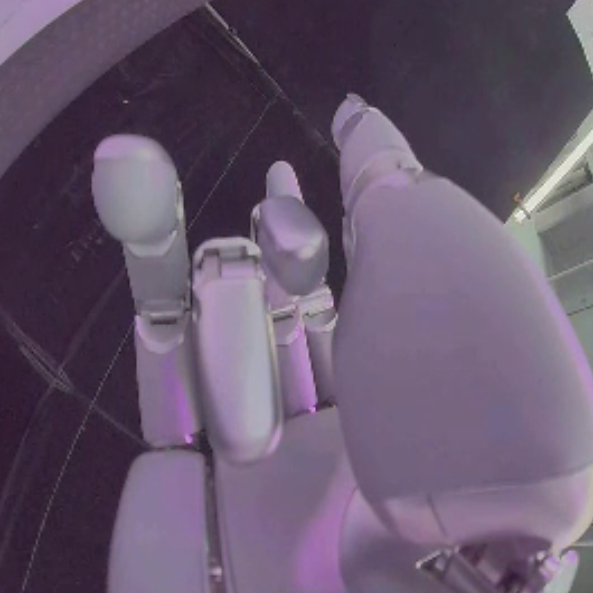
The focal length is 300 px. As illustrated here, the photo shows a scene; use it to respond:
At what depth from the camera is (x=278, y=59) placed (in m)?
0.843

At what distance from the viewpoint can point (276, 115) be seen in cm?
85.6

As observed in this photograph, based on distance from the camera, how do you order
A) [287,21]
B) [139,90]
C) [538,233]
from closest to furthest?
[139,90] < [287,21] < [538,233]

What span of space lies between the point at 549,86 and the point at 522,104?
0.440 ft

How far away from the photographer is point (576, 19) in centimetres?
54.6

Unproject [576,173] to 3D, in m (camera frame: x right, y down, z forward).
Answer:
(2.789, -0.900, 2.026)

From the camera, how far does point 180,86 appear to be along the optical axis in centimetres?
69.7

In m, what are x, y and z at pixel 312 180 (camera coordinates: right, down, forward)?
(0.044, -0.290, 0.913)

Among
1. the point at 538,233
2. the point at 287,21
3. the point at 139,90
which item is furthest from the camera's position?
the point at 538,233

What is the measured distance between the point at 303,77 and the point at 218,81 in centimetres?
28.3

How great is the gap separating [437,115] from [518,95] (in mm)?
330

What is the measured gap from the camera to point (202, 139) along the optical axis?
0.748 metres

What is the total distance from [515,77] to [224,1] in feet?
3.365

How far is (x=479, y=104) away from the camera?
81.9 centimetres

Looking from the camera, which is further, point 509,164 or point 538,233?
point 538,233

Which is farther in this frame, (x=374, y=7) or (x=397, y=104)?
(x=397, y=104)

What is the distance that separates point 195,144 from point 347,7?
56.4 centimetres

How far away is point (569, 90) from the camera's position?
2.292 ft

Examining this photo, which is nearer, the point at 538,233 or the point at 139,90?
the point at 139,90

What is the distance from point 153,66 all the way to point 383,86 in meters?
0.701

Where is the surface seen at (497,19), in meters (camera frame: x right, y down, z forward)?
(0.634, -0.723, 0.646)

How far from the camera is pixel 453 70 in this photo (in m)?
0.778

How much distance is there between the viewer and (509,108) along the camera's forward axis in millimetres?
804
